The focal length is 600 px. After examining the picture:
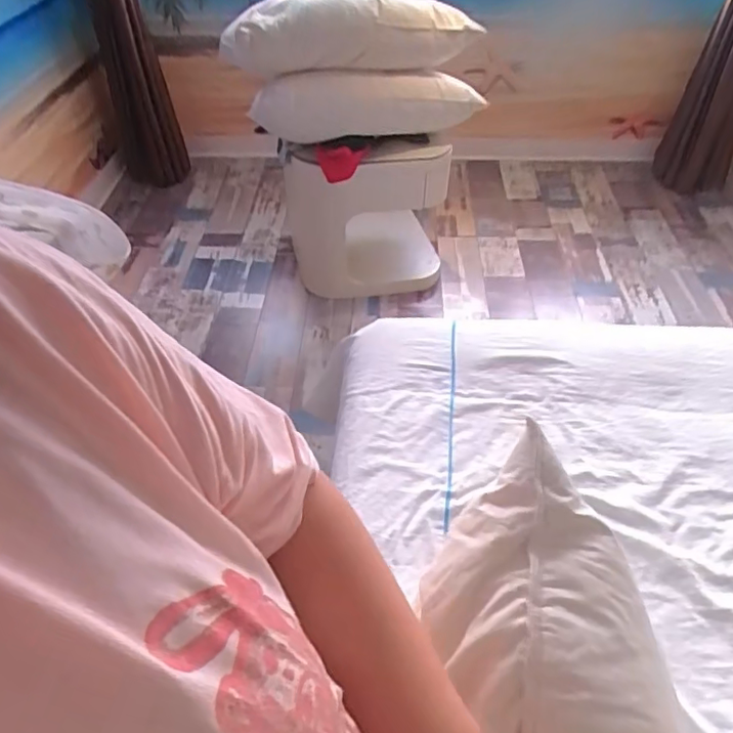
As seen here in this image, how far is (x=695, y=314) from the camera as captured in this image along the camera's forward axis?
226.7cm

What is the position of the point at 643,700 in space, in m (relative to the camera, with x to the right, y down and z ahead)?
(0.169, 0.204, 0.364)

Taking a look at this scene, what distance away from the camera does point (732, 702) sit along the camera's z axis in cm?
83.0

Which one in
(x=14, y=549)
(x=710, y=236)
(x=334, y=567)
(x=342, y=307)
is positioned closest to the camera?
(x=14, y=549)

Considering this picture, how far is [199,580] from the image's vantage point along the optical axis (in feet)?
0.770

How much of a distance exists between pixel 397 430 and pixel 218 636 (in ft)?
3.066

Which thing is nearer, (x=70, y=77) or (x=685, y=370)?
(x=685, y=370)

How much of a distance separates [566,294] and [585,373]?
103.7 cm

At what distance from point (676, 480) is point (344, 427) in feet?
2.024

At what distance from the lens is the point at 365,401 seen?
120.3 cm

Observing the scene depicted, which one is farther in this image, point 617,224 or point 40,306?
point 617,224

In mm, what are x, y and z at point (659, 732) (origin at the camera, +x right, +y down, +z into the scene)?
(175, 218, 355)

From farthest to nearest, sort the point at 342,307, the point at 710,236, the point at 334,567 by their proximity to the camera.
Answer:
the point at 710,236
the point at 342,307
the point at 334,567

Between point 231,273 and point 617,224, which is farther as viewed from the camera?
point 617,224

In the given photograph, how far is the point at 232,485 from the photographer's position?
299mm

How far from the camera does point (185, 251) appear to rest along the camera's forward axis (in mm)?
2321

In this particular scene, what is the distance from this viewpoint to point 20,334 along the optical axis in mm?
215

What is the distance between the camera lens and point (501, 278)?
225.3 centimetres

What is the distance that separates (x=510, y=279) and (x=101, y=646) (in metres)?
2.175

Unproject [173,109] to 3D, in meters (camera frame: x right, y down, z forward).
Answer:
(-0.808, -1.078, 2.495)

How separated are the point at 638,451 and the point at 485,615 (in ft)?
2.722

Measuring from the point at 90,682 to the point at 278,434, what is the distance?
207mm

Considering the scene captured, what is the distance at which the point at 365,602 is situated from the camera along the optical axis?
0.375 m
